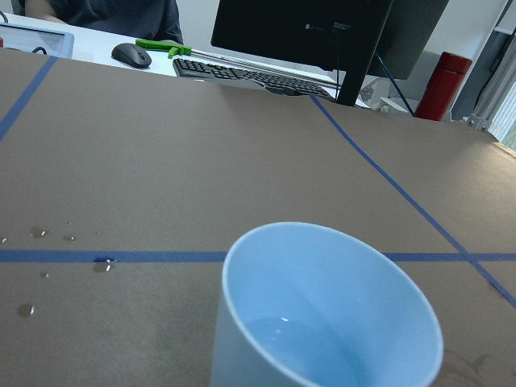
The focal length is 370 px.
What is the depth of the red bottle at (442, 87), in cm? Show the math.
Real size ≈ 6.1 cm
Edges: (429, 81), (456, 94)
Size in the image = √((456 - 429)² + (94 - 81)²) = 30 px
Depth = focal length × real size / size in the image = 370 × 6.1 / 30 = 75.2 cm
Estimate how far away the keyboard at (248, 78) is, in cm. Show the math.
Real size ≈ 43.0 cm
Edges: (173, 65), (327, 93)
Size in the image = √((327 - 173)² + (93 - 65)²) = 157 px
Depth = focal length × real size / size in the image = 370 × 43.0 / 157 = 101.3 cm
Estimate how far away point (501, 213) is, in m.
0.437
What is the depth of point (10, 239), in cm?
22.2
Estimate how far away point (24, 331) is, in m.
0.177
